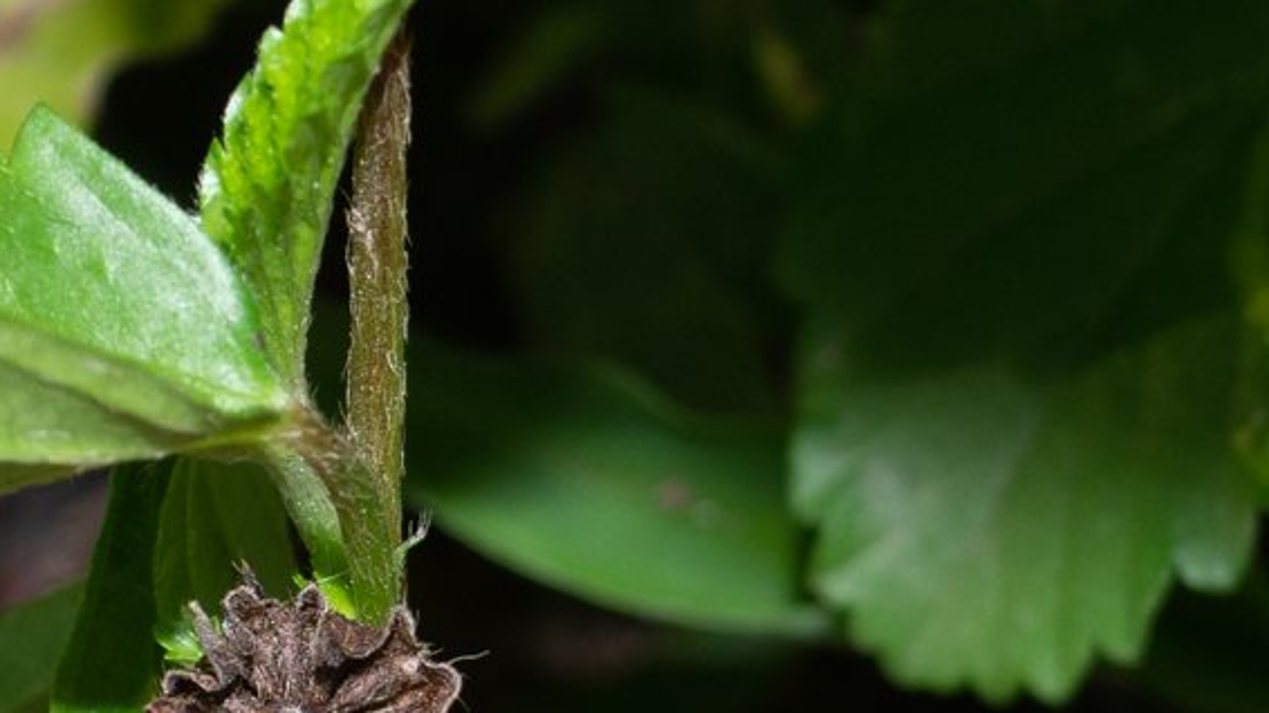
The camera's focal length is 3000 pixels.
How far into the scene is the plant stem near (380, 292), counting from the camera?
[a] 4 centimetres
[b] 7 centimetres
b

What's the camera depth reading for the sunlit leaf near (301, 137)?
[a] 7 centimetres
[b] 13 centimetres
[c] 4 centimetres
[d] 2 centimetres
a

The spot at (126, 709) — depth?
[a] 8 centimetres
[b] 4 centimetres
a

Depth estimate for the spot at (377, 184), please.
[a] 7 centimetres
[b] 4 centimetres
a

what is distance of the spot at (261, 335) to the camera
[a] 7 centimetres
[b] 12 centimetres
a

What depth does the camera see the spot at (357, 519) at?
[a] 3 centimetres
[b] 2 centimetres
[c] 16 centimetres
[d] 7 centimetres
d

